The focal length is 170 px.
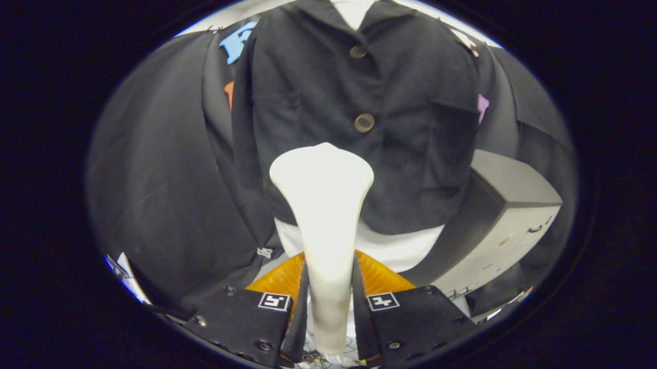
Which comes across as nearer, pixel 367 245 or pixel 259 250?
pixel 367 245

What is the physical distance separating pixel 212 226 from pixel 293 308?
3.599 feet

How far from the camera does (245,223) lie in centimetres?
106.3

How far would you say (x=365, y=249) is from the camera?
12.00 inches

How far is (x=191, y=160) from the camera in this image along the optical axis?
633mm

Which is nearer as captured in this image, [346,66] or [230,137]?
[346,66]

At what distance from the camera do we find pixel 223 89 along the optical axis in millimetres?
548

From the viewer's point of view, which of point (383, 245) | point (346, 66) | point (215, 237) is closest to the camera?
point (346, 66)

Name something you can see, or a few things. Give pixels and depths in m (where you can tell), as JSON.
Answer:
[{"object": "white mannequin torso", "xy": [395, 248], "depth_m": 0.298}, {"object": "grey-white cabinet", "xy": [513, 216]}, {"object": "black buttoned jacket", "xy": [359, 123], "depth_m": 0.195}, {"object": "white garment steamer", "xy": [323, 205], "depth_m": 0.124}]

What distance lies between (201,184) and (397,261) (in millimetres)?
983

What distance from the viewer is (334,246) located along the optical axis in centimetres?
11.5

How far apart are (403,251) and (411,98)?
1.019 feet

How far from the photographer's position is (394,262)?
0.319 m

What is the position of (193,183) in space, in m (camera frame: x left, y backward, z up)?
(0.753, -0.683, 0.047)

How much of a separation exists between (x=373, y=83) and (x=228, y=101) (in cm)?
79.1

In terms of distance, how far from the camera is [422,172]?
222 millimetres

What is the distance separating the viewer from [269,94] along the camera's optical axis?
198mm

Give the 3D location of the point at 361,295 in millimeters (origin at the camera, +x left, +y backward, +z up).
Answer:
(-16, -75, -66)
